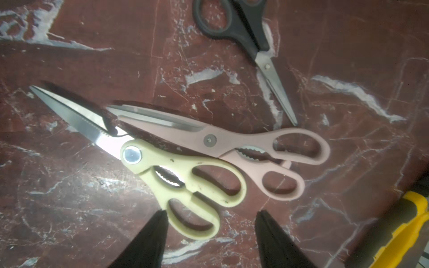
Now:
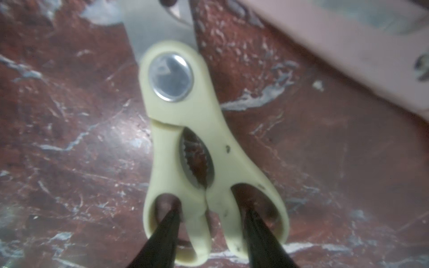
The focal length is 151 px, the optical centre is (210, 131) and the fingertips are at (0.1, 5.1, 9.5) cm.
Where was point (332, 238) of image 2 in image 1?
[219, 232]
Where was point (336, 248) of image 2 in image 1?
[225, 240]
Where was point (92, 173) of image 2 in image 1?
[61, 206]
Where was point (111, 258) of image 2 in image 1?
out of view
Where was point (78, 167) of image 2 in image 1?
[52, 203]
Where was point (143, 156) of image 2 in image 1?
[94, 192]
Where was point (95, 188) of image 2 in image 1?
[62, 216]
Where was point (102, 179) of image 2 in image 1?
[67, 210]
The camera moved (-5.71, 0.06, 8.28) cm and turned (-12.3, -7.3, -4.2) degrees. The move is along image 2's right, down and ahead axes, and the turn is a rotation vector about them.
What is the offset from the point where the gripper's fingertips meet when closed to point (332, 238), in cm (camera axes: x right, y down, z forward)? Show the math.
Match in image 1: (219, 232)
Lens distortion: small
With the camera's turn undone = (219, 232) rotated by (12.3, 7.3, 4.2) degrees = (231, 192)
Shift in x = 231 - 332 = -101 px
Pixels from centre = 231 - 210 = 21 px
Depth = (focal length * move right - pixels from centre * move ahead) / shift = (151 * (-5.71) - 21 * 8.28) / (-101) = (-862.21 - 173.88) / (-101) = -1036.09 / (-101) = 10.3 cm
Right of the camera ~ 8.4 cm
Down from the camera ~ 6.8 cm
Offset = (right, down, depth) - fingertips = (8.4, 6.8, 10.3) - (0.1, 5.1, 9.5) = (8.3, 1.7, 0.8) cm
Between the fingers? no
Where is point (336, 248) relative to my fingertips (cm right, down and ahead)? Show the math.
Match in image 1: (225, 240)
Lens distortion: small
With the camera's turn undone = (225, 240) rotated by (12.3, 7.3, 4.2) degrees = (236, 199)
Shift in x = 236 - 336 = -100 px
Pixels from centre = 236 - 210 = 26 px
Depth = (focal length * move right - pixels from centre * move ahead) / shift = (151 * (-5.71) - 26 * 8.28) / (-100) = (-862.21 - 215.28) / (-100) = -1077.49 / (-100) = 10.8 cm
Right of the camera ~ 9.0 cm
Down from the camera ~ 7.8 cm
Offset = (right, down, depth) - fingertips = (9.0, 7.8, 10.8) - (0.1, 5.1, 9.5) = (8.9, 2.7, 1.3) cm
Between the fingers? no
